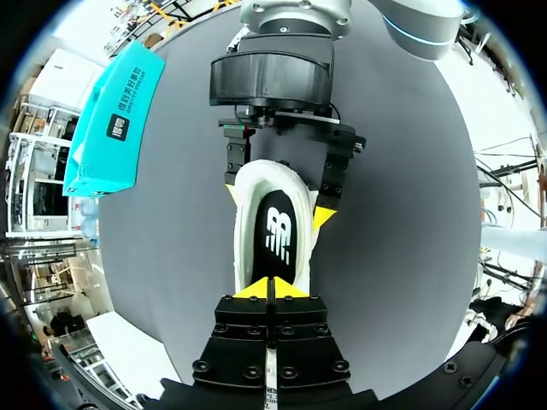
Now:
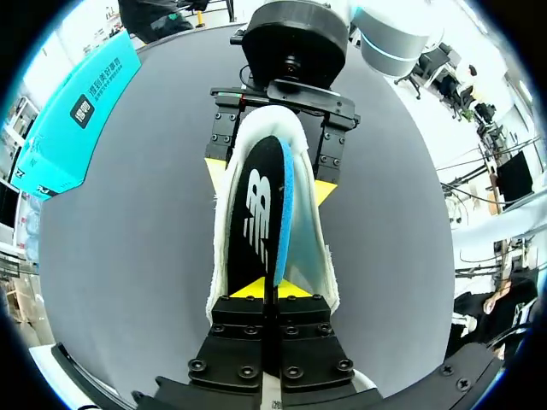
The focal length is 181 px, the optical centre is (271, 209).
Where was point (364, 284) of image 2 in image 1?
[367, 284]
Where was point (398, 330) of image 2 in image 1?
[395, 330]
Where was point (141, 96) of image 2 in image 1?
[170, 100]
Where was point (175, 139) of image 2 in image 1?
[207, 147]
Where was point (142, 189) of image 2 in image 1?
[185, 193]
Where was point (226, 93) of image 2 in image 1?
[232, 126]
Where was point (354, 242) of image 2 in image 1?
[363, 246]
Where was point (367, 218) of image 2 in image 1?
[382, 224]
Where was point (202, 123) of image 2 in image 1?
hidden
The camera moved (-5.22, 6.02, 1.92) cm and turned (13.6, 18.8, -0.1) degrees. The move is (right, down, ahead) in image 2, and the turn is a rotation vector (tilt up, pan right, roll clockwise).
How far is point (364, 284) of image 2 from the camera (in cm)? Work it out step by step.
In image 1: (367, 284)
Lens distortion: too large to triangulate
Estimated depth ≈ 18.8 cm
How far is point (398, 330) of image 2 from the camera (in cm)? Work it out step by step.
In image 1: (395, 330)
Lens distortion: too large to triangulate
Estimated depth ≈ 17.0 cm
